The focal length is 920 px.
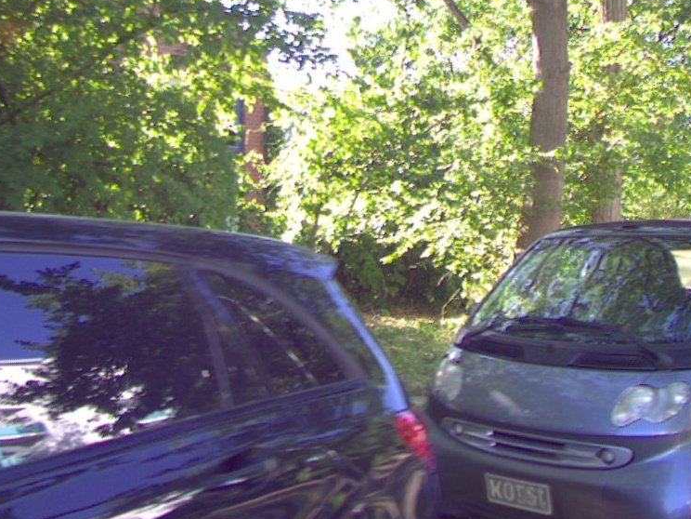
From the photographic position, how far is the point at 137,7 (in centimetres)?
756

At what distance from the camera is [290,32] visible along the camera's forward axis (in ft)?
22.4

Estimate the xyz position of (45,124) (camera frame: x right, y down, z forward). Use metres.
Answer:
(-2.36, -1.02, 6.95)

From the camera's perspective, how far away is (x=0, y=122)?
24.2 ft

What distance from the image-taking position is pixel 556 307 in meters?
4.85

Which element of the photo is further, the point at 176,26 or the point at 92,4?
the point at 92,4

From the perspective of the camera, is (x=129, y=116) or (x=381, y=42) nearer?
(x=129, y=116)

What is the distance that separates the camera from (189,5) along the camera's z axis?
649 cm

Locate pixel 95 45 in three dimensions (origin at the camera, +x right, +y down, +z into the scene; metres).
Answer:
(-2.09, -1.72, 7.43)

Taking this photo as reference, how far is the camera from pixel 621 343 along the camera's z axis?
5.83 metres

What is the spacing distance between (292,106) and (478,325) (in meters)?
4.06

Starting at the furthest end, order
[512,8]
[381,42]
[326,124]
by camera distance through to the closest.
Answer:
[381,42], [512,8], [326,124]

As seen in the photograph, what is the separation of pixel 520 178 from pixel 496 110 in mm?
1189

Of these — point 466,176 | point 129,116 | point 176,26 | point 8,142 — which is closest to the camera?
point 176,26

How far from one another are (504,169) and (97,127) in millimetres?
4930

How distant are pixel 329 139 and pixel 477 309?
470 cm

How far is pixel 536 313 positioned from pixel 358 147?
18.2 ft

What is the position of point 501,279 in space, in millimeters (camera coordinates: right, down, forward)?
(815, 98, 5076)

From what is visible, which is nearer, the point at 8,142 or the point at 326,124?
the point at 8,142

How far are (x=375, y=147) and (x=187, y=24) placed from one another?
3.67 meters

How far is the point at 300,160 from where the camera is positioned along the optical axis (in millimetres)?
9670

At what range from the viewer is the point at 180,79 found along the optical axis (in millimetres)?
8550

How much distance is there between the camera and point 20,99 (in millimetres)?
8064
